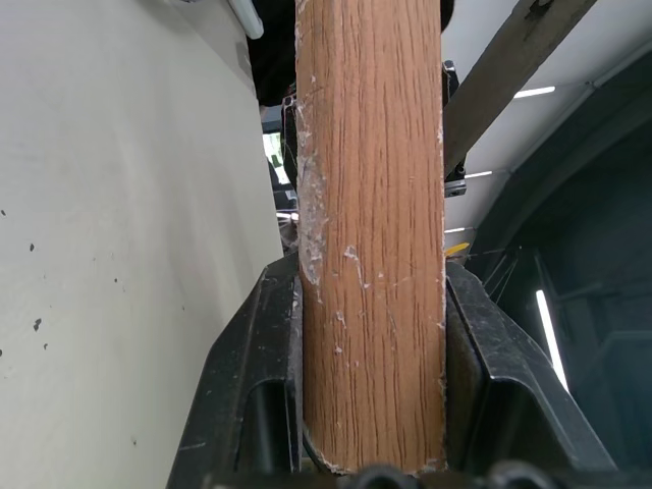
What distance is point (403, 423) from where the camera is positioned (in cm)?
6.9

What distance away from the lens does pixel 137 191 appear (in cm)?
21.9

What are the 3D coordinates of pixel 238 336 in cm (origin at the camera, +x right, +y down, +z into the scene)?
(-1.4, 1.5, 6.6)

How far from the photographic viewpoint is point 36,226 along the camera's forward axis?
14.6 centimetres

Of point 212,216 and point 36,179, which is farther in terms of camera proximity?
point 212,216

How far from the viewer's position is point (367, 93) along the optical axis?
72mm

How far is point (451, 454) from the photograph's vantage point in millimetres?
67

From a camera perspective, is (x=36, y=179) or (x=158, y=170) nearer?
(x=36, y=179)

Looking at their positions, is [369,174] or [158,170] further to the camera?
[158,170]

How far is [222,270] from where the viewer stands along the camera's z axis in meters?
0.335

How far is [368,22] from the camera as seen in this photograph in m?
0.072

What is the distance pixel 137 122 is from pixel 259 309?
202 mm

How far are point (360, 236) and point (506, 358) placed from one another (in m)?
0.030

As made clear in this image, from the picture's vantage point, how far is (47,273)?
0.484 feet

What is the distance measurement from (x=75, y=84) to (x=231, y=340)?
6.87 inches

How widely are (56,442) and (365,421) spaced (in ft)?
0.424

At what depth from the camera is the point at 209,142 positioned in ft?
1.146

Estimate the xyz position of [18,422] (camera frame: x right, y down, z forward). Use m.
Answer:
(-0.098, 0.056, 0.126)

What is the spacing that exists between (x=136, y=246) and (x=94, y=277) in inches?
1.57

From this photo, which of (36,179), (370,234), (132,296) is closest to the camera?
(370,234)

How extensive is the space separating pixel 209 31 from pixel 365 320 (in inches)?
16.93

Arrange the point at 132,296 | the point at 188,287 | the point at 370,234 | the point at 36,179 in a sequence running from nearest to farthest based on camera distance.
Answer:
1. the point at 370,234
2. the point at 36,179
3. the point at 132,296
4. the point at 188,287

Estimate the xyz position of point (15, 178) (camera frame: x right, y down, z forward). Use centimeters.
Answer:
(-10.9, -2.4, 14.0)
